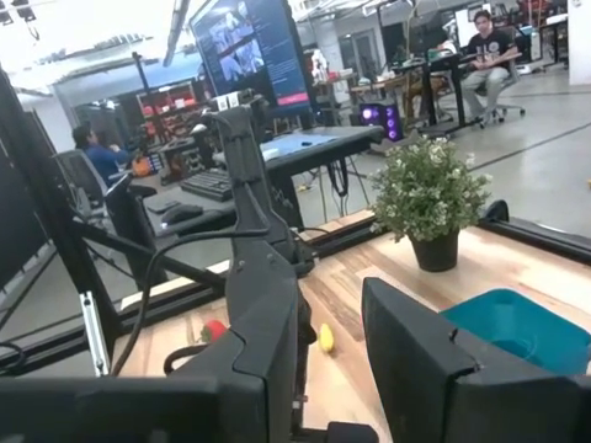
Does the spot at 515,188 lie beyond 5 feet of the camera? (yes/no)
Yes
What is the depth value of the spot at 554,167? A rough figure will do.
Maybe 11 feet.
Relative to the camera, is the spot at 511,177 nearer than the spot at 425,295? (yes/no)
No
